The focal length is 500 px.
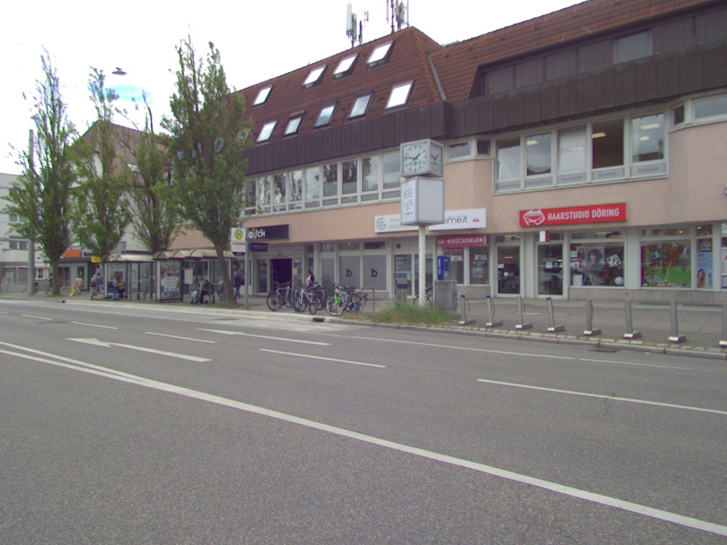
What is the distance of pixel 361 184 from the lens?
970 inches

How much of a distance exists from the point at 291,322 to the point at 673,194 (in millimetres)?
13500

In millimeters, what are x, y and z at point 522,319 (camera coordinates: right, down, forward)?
(4443, 1286, 14697)

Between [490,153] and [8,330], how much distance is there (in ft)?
60.9

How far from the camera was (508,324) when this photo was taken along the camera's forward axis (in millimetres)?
13782

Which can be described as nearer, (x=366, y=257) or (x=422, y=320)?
(x=422, y=320)

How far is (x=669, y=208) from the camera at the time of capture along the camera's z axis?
18053mm

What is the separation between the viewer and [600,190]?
1933 centimetres

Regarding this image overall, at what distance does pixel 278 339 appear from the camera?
11281 millimetres

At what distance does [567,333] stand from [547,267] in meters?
11.5

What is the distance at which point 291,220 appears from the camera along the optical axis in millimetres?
27179

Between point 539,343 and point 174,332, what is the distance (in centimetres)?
889

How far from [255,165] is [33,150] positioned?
2305cm

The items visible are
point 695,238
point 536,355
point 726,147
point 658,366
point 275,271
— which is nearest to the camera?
point 658,366

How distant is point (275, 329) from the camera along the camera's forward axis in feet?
45.3

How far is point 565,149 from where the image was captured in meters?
20.3

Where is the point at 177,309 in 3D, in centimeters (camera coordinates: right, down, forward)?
(-831, 159, 2189)

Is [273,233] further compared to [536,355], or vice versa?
[273,233]

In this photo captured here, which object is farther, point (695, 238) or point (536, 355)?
point (695, 238)

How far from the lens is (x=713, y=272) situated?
695 inches

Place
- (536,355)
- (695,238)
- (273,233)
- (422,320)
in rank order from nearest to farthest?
1. (536,355)
2. (422,320)
3. (695,238)
4. (273,233)

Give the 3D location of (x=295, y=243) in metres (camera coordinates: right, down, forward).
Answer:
(-3.87, -1.56, 28.17)

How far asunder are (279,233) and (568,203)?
574 inches
